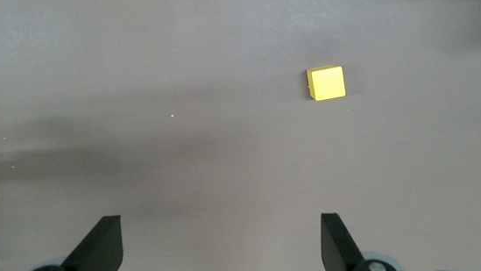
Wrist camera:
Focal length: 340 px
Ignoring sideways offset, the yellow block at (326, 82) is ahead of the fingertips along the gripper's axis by 15.4 in.
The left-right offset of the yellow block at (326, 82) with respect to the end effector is 5.8 in right.
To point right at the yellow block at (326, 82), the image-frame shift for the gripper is up.
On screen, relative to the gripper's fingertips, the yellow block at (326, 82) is higher.
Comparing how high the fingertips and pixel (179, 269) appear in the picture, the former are higher.
